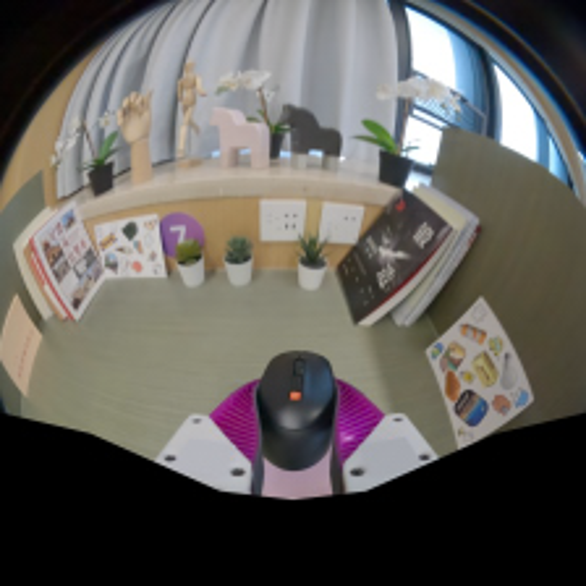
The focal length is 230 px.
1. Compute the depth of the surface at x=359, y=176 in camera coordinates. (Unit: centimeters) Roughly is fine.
46 cm
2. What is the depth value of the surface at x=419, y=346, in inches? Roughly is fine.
15 in
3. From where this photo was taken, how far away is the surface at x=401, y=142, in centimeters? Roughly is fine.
75 cm
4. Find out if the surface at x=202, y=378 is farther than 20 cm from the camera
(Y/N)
Y
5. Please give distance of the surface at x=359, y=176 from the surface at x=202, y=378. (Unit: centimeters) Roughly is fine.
51 cm
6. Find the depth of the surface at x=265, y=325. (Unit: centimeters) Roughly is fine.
40 cm
